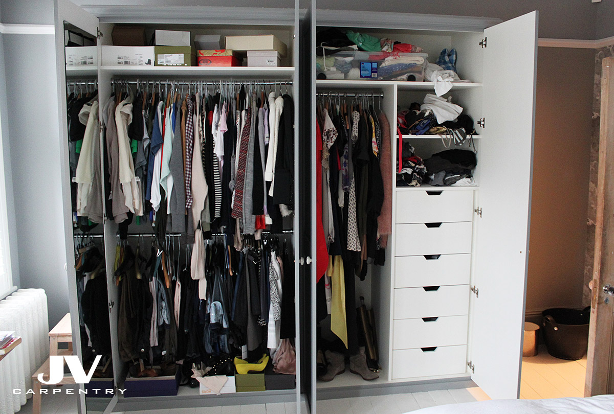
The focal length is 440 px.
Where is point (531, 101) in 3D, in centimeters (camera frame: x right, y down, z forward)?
(112, -53, 222)

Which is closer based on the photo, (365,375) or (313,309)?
(313,309)

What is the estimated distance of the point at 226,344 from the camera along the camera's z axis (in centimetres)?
282

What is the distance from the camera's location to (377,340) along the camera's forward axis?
10.2 feet

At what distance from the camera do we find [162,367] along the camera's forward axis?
284 centimetres

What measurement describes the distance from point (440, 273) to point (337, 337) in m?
0.87

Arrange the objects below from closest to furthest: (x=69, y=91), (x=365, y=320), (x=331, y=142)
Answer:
(x=69, y=91)
(x=331, y=142)
(x=365, y=320)

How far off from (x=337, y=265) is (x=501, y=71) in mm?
1496

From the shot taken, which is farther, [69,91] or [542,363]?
[542,363]

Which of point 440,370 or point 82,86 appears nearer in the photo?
point 82,86

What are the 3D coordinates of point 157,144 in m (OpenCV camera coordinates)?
(-0.86, -0.36, 2.54)

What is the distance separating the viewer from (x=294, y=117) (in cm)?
249

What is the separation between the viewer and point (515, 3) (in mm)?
3293

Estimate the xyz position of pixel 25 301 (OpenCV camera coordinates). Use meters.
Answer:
(-1.70, 0.57, 2.68)

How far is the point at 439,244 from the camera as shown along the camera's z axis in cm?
282

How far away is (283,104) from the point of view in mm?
2562

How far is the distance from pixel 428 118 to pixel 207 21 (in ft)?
4.74

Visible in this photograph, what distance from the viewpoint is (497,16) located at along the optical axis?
129 inches

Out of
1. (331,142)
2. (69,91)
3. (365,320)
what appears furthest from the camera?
(365,320)

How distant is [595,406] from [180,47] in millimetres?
2580

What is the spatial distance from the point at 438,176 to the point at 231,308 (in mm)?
1550

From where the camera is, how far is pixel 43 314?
2844 mm

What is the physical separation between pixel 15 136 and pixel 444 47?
2.99 meters
